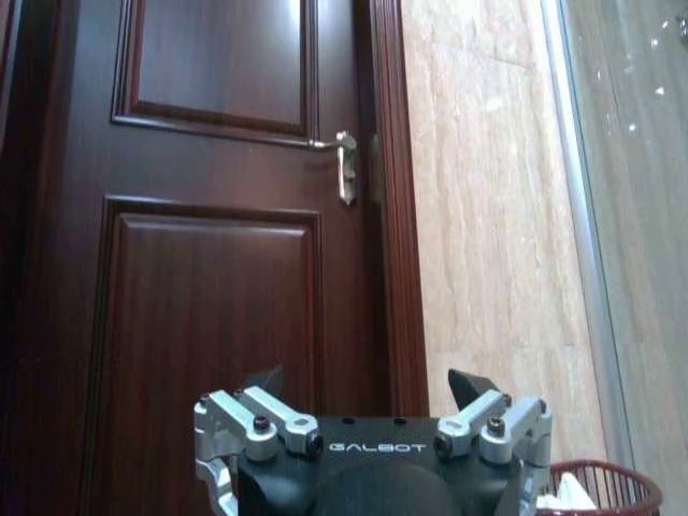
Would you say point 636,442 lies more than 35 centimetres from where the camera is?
yes
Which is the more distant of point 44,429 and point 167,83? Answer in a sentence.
Given point 44,429 and point 167,83, the farther one from the lens is point 167,83.
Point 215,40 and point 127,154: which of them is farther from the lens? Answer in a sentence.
Of the two, point 215,40 and point 127,154, the farther is point 215,40.
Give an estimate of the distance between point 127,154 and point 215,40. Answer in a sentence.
The distance of point 127,154 from point 215,40 is about 28.1 centimetres.
